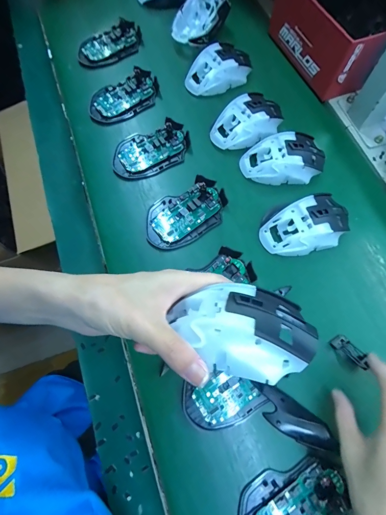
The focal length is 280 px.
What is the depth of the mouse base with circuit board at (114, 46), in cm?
47.1
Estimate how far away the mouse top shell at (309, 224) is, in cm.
35.0
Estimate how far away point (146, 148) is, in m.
0.389
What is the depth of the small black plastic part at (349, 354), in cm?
30.9
